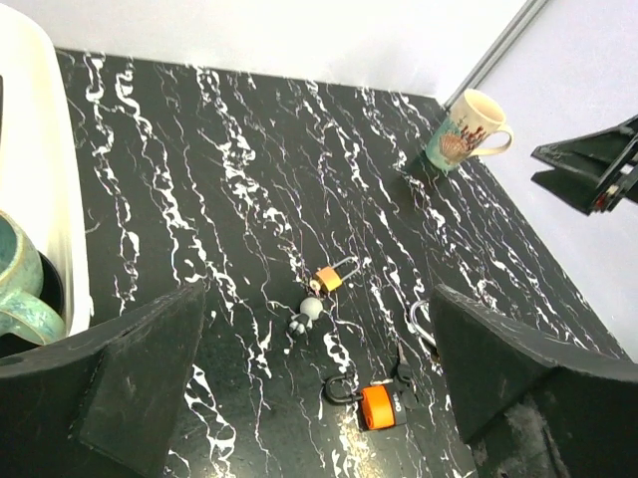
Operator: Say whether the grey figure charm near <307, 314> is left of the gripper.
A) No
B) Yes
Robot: B)
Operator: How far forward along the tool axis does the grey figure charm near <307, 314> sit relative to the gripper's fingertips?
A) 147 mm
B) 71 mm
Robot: A)
